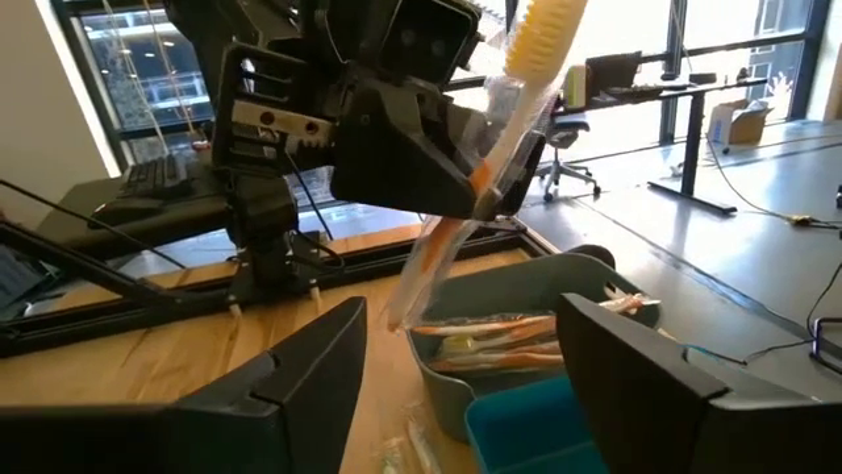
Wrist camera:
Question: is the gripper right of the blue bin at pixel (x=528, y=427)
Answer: No.

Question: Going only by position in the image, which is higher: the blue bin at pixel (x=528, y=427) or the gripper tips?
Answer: The gripper tips.

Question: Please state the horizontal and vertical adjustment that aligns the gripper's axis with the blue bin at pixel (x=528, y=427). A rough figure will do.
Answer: 6 centimeters to the right and 18 centimeters down.

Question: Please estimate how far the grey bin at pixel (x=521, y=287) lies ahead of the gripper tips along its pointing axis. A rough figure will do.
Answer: 29 centimeters.

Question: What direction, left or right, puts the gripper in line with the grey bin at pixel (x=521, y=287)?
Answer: Right.

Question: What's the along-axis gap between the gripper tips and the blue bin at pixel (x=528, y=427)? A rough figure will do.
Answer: 14 centimeters.

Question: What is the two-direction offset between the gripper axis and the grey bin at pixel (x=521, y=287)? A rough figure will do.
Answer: 8 centimeters to the right and 15 centimeters down.

